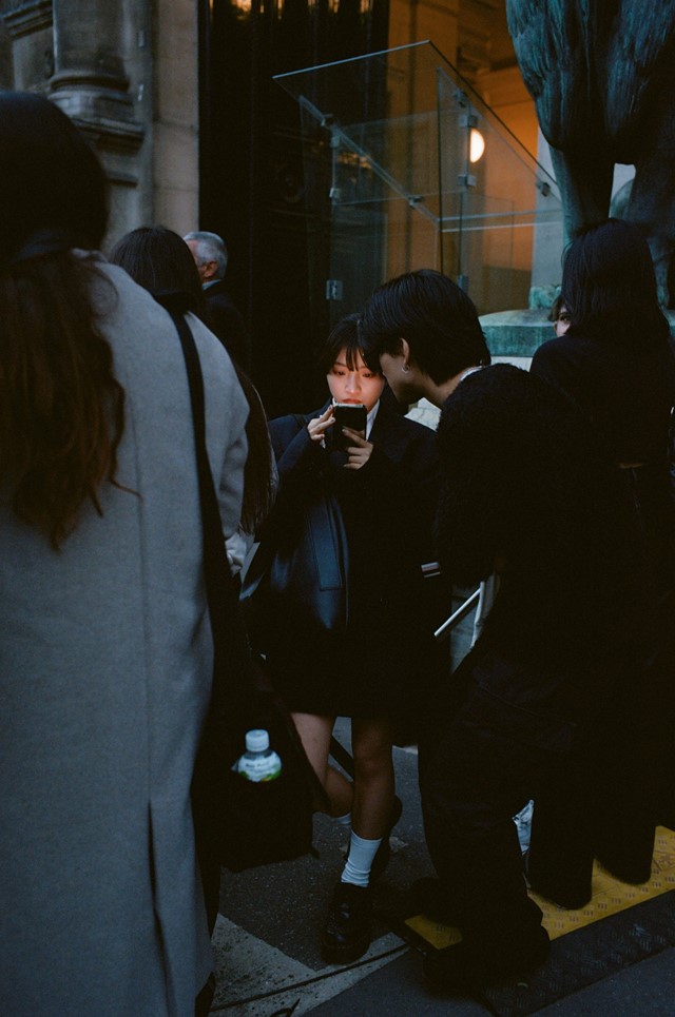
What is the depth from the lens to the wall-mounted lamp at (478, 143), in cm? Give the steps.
Edges: (475, 128), (475, 163)
Physical span across the line of sight ≈ 23.5 cm
Span in pixels = 163 − 128 = 35 px
Focal length ≈ 930 px
Depth = focal length × physical span / span in pixels = 930 × 23.5 / 35 = 624.4 cm
